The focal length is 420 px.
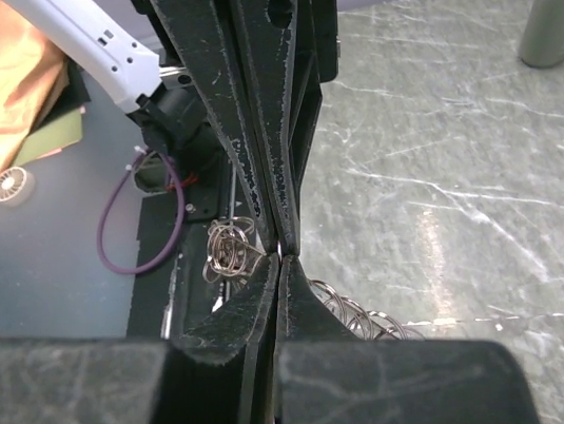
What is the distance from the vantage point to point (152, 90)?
452mm

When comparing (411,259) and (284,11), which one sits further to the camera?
(411,259)

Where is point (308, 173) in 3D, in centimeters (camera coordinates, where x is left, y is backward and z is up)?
(-3.5, -53.9, 5.0)

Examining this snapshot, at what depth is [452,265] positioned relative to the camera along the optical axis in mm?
439

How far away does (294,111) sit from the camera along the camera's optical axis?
0.488 feet

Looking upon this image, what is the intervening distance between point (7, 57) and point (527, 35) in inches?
31.83

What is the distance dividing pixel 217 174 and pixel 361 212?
0.201 meters

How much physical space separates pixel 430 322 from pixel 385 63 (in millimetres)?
371

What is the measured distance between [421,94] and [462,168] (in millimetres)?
128

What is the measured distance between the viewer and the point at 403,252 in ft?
1.507

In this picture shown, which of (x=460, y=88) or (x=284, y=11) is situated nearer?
(x=284, y=11)

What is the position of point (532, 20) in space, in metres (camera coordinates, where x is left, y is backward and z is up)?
(-0.303, -0.486, 0.231)

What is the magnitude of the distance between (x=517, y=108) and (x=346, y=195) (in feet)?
0.793

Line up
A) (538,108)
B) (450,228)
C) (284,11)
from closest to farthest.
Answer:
(284,11) < (450,228) < (538,108)

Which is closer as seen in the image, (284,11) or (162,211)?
(284,11)

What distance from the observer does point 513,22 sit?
22.41 inches

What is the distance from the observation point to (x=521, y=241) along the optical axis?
0.432 m

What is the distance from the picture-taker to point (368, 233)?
0.480m

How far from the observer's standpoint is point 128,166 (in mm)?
616

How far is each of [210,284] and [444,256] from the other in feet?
0.888

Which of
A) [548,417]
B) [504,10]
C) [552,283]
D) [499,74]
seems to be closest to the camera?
[548,417]

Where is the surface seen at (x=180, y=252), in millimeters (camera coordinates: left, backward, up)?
(128, -528, -51)

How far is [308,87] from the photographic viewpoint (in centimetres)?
17.4
